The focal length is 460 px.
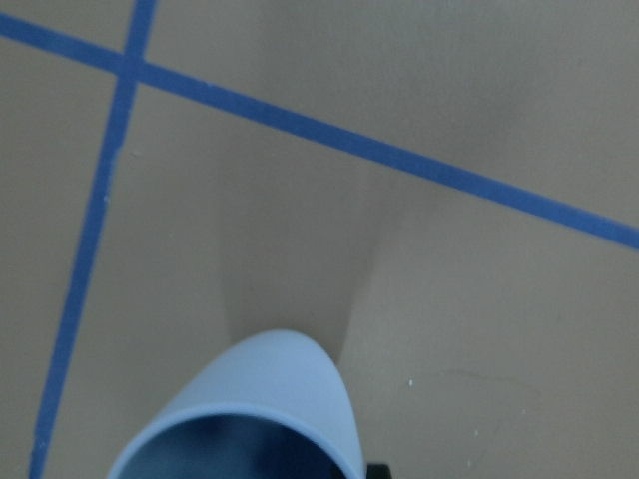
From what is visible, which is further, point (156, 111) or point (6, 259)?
point (6, 259)

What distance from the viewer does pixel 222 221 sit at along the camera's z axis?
0.841 feet

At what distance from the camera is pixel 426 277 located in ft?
0.856

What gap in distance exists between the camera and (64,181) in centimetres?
25.9

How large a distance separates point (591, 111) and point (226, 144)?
0.649 ft

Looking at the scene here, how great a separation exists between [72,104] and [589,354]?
32.5cm

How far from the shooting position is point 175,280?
0.265 metres

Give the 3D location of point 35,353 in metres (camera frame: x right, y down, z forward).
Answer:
(-0.170, 0.069, 0.274)

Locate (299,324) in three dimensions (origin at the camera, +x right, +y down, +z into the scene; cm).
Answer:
(-1.2, 5.0, 26.6)

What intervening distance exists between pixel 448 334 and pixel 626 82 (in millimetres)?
168

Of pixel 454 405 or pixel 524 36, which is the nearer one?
pixel 524 36

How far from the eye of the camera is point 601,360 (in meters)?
0.267

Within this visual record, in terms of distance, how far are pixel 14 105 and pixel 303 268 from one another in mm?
184

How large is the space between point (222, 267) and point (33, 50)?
156 millimetres

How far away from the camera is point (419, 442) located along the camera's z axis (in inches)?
10.87

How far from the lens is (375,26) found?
23.9 cm

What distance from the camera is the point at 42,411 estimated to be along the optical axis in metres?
0.276

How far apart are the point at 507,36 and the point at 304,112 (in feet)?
0.377

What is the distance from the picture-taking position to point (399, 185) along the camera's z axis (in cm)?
25.1

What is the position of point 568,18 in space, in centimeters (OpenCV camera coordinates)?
(13.2, -11.7, 24.3)

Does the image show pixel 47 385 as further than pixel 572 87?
Yes
